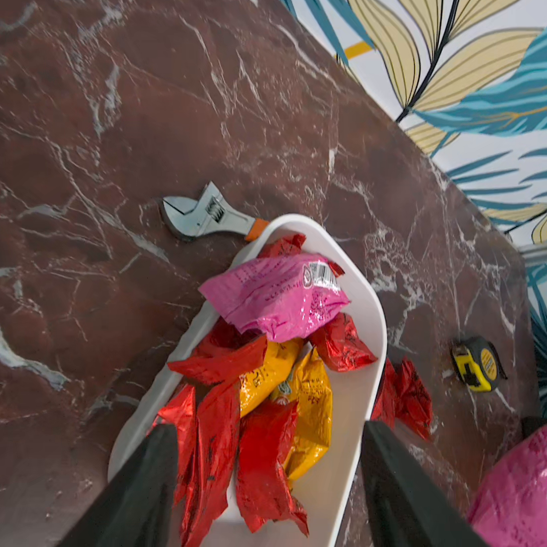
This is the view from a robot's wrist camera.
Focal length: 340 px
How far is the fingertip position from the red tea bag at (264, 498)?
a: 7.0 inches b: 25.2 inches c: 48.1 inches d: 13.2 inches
a
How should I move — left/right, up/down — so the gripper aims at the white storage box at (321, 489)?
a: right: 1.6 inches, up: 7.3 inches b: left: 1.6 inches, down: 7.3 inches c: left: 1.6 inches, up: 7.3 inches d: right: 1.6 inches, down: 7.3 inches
d
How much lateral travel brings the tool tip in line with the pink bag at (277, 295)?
right: 0.2 inches
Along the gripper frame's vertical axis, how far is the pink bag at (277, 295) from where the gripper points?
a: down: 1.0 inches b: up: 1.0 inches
a
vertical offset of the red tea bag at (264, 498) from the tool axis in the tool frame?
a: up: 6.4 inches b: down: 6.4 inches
b
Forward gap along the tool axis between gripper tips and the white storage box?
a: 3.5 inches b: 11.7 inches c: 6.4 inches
a
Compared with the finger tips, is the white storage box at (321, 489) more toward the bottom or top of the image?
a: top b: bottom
b
